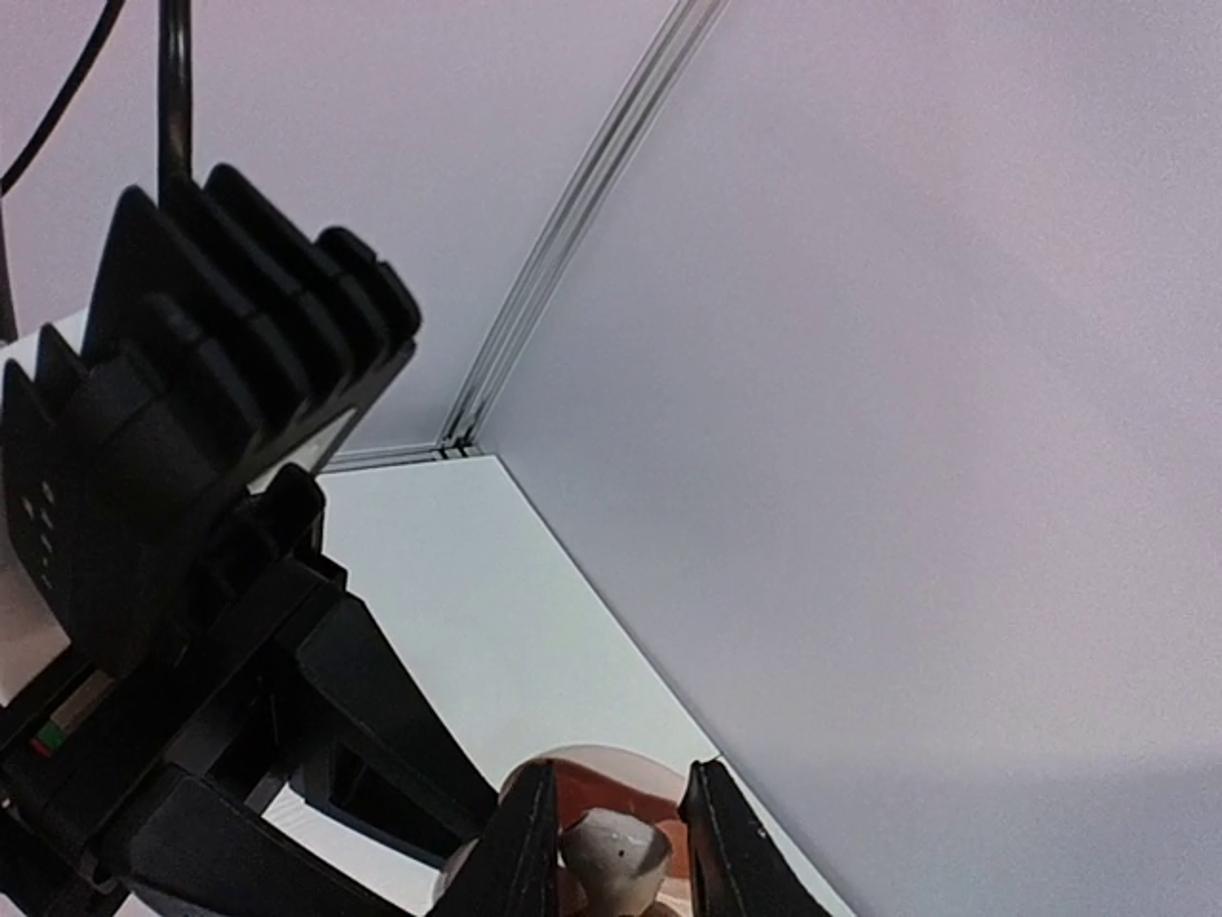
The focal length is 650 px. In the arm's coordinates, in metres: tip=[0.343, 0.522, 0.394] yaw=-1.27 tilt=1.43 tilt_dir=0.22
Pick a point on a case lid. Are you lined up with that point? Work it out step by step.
Case lid: at (608, 780)
Where the gripper would land if lowered straight down: (621, 792)
Offset right in the picture ≈ -0.003 m
Offset up in the picture ≈ 0.002 m
Picture right, in the arm's axes = (cos(yaw), sin(yaw)) = (cos(-1.27), sin(-1.27)) = (0.296, -0.955)
Picture up, in the arm's axes = (-sin(yaw), cos(yaw)) = (0.955, 0.296)
Move = offset right × picture right + offset up × picture up = -0.003 × (0.296, -0.955) + 0.002 × (0.955, 0.296) = (0.001, 0.003) m
Goal = tip + move = (0.343, 0.522) + (0.001, 0.003) = (0.344, 0.525) m
Distance to move = √(0.001² + 0.003²) = 0.003 m
Lined up (within 0.02 m)? 0.003 < 0.02, so yes
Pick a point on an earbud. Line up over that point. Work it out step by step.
Earbud: at (613, 866)
Where the gripper would land if lowered straight down: (621, 792)
Offset right in the picture ≈ -0.002 m
Offset up in the picture ≈ -0.013 m
Picture right, in the arm's axes = (cos(yaw), sin(yaw)) = (cos(-1.27), sin(-1.27)) = (0.296, -0.955)
Picture up, in the arm's axes = (-sin(yaw), cos(yaw)) = (0.955, 0.296)
Move = offset right × picture right + offset up × picture up = -0.002 × (0.296, -0.955) + (-0.013) × (0.955, 0.296) = (-0.013, -0.002) m
Goal = tip + move = (0.343, 0.522) + (-0.013, -0.002) = (0.330, 0.520) m
Distance to move = √((-0.013)² + (-0.002)²) = 0.013 m
Lined up to begin with (within 0.02 m)? 0.013 < 0.02, so yes
